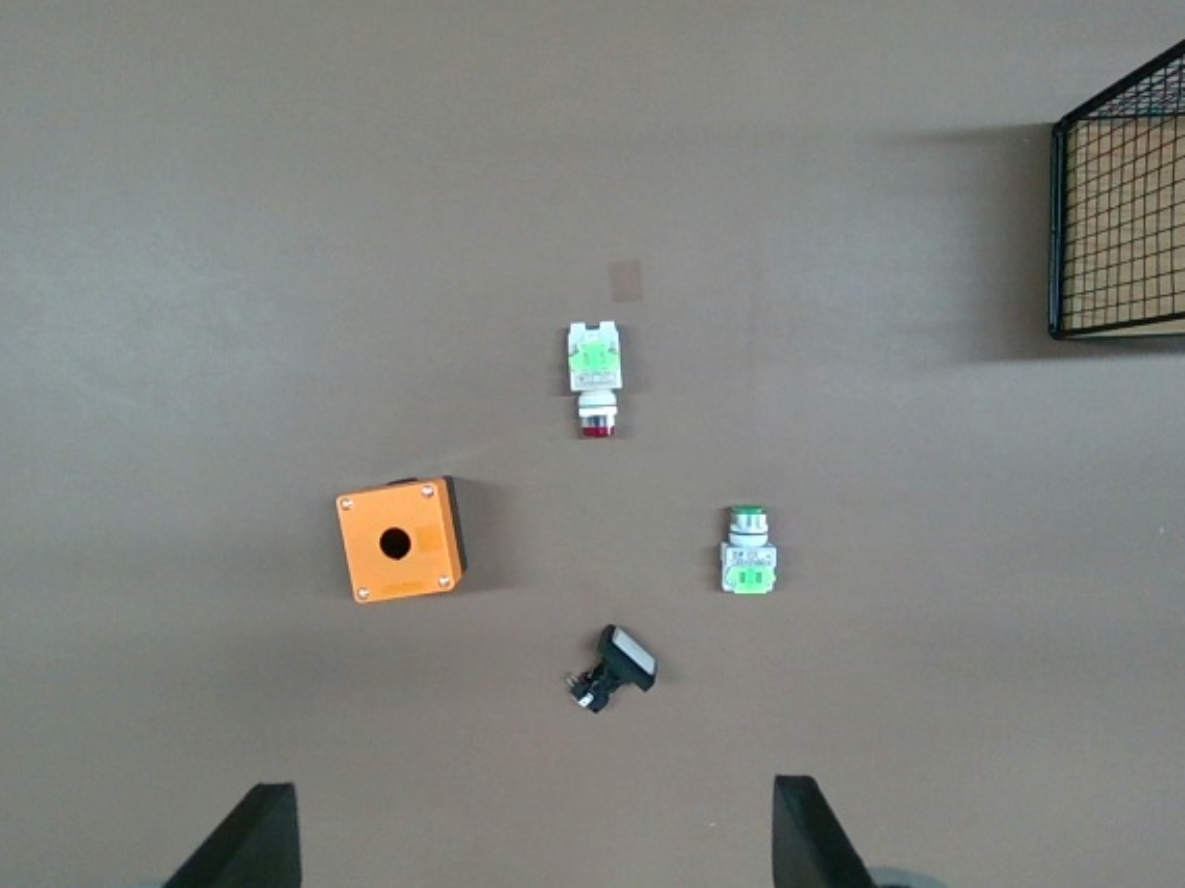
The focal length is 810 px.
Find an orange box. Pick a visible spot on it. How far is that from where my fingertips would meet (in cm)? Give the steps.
Where the fingertips would meet: at (541, 798), depth: about 16.4 cm
Orange box: at (403, 525), depth: about 56.1 cm
Forward = object depth - fingertip depth = 56.1 - 16.4 = 39.7 cm
Right of the fingertips: about -12.1 cm
Down from the fingertips: about -4.0 cm
Straight-line distance = sqrt(forward^2 + right^2 + down^2) = sqrt(39.7^2 + (-12.1)^2 + (-4.0)^2) = 41.7 cm
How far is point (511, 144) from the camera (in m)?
0.586
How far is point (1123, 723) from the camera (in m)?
0.636
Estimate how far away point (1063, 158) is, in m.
0.579
